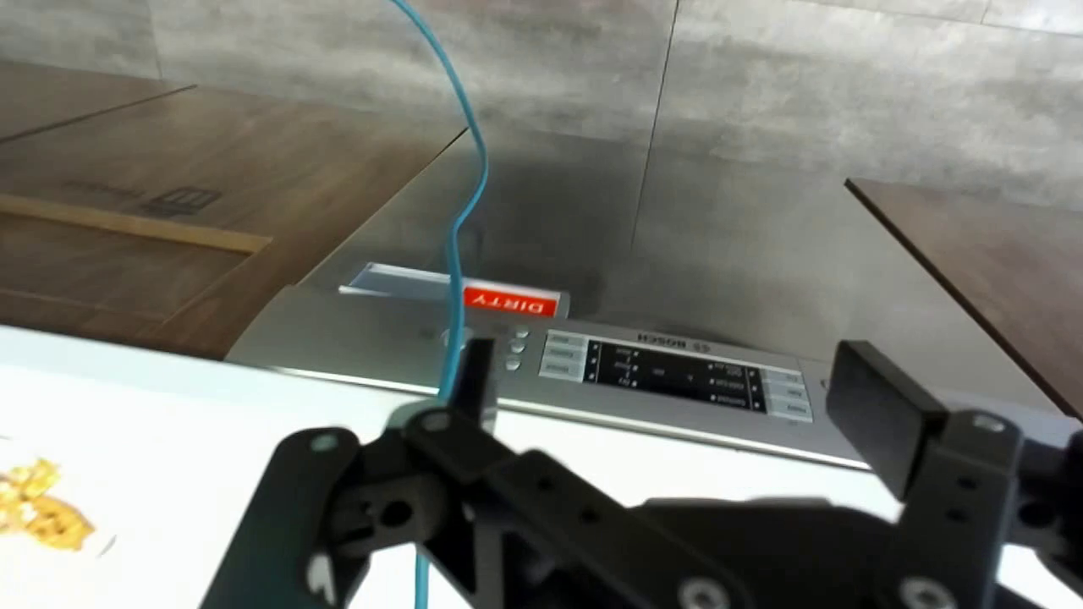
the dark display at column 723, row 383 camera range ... 39.8 centimetres
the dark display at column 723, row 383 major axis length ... 11.3 centimetres
